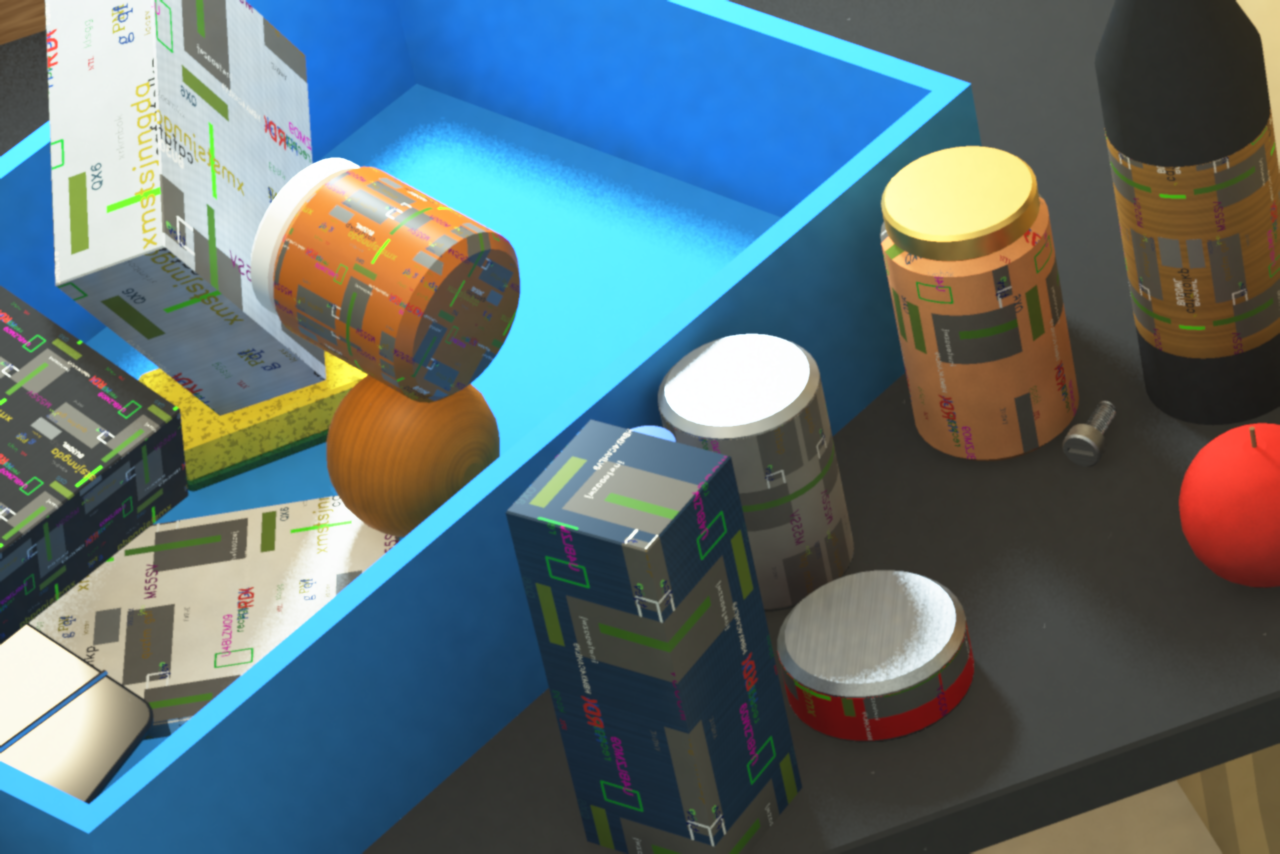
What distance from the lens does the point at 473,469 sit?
2619mm

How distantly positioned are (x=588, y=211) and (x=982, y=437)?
0.314 meters

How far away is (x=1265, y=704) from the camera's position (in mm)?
2474

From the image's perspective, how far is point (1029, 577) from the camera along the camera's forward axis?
8.416ft

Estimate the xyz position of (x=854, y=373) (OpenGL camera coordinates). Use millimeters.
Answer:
(102, 25, -2670)

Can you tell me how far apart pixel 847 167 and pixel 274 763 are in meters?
0.420

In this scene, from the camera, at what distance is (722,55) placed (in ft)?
9.079

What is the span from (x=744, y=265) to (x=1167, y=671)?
10.87 inches

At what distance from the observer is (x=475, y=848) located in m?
2.487

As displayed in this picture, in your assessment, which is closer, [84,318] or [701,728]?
[701,728]

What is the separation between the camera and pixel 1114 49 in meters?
2.526

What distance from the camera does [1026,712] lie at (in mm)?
2493

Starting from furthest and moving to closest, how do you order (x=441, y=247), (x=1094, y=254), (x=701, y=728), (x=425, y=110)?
(x=425, y=110)
(x=1094, y=254)
(x=441, y=247)
(x=701, y=728)

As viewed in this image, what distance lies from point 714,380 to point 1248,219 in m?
0.255

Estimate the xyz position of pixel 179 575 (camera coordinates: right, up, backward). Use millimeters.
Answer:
(-218, -70, -2658)

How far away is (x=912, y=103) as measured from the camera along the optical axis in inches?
105.77

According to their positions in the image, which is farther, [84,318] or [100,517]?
[84,318]
